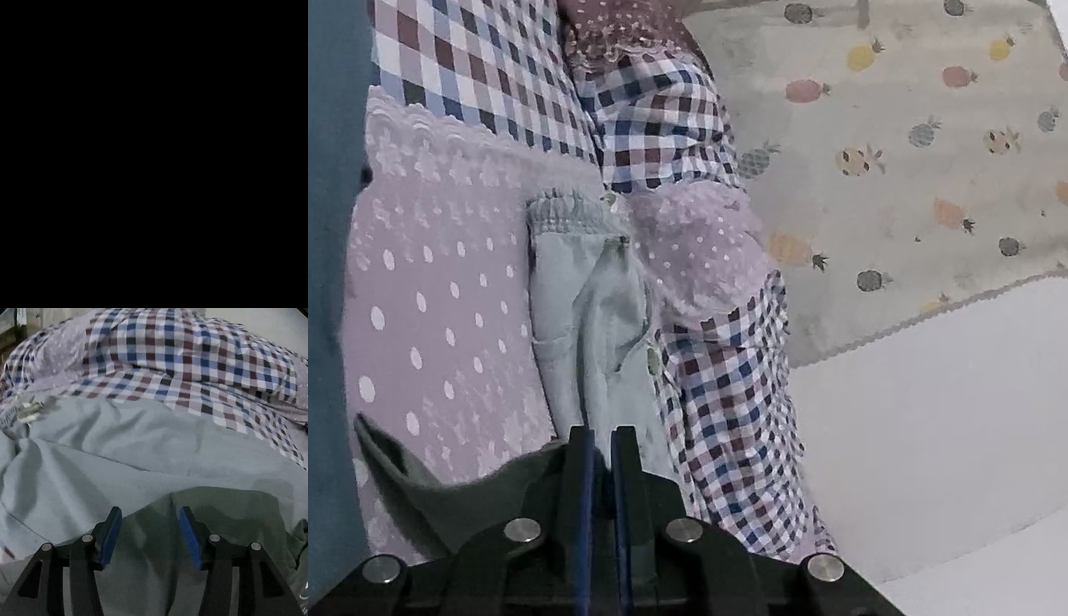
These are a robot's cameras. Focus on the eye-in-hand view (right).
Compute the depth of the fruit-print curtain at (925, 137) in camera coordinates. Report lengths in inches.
47.3 inches.
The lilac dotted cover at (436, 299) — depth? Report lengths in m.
0.205 metres or so.
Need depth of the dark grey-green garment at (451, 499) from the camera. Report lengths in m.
Approximately 0.117 metres.
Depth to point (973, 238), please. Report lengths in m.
That's 1.270 metres.
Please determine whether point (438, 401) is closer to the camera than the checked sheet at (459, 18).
Yep.
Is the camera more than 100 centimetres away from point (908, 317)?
Yep.
